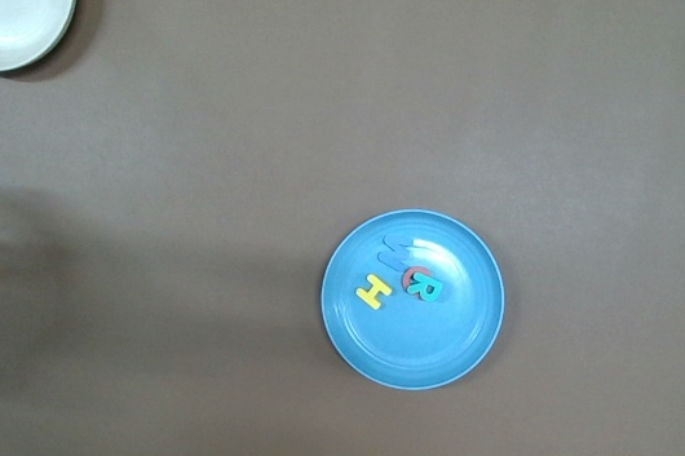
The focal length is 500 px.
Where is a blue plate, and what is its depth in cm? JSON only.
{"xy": [414, 288], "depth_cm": 55.0}
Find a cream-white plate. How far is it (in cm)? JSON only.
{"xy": [29, 14], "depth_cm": 54.1}
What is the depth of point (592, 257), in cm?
54.6
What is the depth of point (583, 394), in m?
0.566
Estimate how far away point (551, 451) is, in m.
0.578
